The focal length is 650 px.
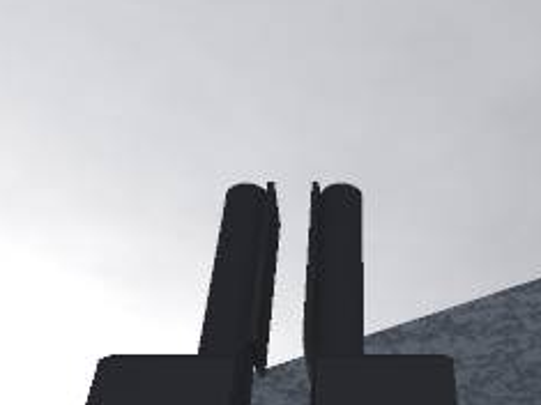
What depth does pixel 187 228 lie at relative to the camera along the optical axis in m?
0.360

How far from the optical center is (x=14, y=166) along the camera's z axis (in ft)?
1.079

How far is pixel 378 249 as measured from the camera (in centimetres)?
36.4

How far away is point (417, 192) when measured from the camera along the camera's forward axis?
321mm

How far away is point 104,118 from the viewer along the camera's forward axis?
29.7cm

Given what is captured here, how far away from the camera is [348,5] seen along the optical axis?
23.7 centimetres

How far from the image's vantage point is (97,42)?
10.34 inches

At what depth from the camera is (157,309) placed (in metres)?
0.433
